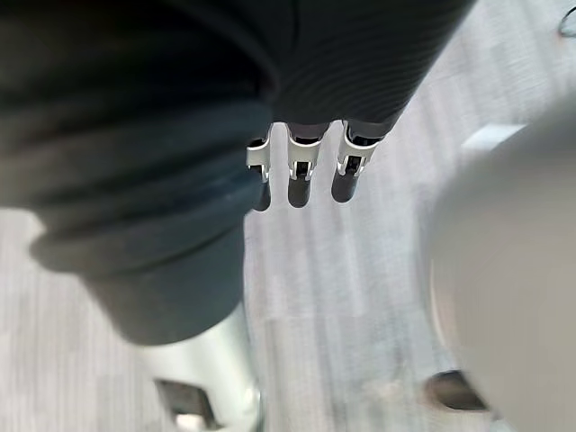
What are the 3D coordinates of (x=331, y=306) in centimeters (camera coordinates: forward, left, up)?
(53.7, -9.9, -15.5)

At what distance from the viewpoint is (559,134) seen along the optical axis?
0.168 meters

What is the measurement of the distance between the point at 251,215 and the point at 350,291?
27.0 centimetres

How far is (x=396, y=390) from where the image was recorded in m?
0.484

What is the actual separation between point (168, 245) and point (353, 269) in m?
0.503

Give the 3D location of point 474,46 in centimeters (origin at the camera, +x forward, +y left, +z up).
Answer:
(49.5, -35.6, 33.4)

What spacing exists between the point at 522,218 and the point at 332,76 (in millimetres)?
176

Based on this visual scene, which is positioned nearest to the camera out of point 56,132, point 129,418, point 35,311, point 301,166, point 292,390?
point 56,132

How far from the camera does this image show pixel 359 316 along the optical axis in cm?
51.6

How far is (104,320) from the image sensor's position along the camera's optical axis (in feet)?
2.601

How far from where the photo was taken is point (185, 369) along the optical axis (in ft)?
0.253

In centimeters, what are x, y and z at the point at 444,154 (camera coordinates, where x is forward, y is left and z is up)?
(49.7, -29.7, 13.4)

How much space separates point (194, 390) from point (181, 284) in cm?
3.7

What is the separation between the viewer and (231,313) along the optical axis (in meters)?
0.082

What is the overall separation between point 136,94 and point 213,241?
35 millimetres

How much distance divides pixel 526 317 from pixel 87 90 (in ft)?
0.796

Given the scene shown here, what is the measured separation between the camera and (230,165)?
6.3cm

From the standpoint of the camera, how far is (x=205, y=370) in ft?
0.261

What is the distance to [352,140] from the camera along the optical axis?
12.5cm

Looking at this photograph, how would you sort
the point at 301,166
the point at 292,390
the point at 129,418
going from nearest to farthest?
the point at 301,166 < the point at 292,390 < the point at 129,418

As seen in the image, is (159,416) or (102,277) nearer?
(102,277)

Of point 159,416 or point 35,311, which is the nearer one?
point 159,416

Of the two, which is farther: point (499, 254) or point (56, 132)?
point (499, 254)
